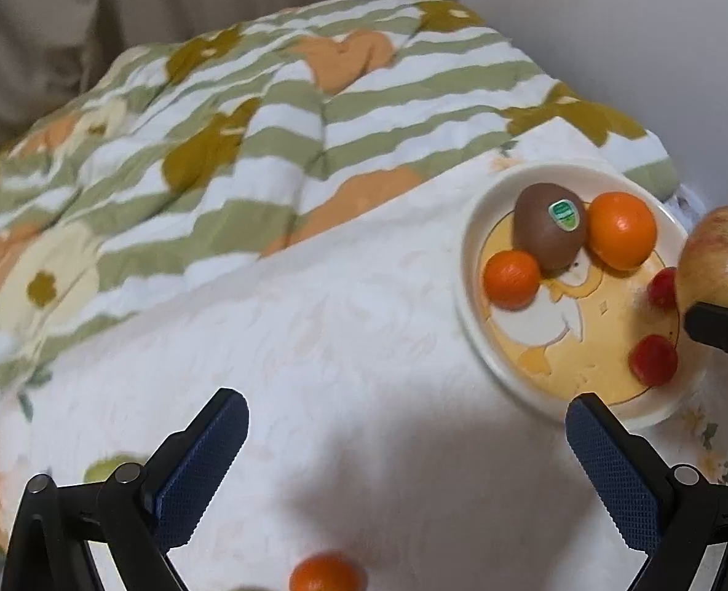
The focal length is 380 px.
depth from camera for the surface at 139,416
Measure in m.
0.224 meters

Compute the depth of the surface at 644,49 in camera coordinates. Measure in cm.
48.5 centimeters

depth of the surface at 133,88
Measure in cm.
70.6 centimeters

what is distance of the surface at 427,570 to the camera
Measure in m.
0.170 meters

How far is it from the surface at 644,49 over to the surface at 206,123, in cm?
88.3 centimeters

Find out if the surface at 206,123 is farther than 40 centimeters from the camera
Yep

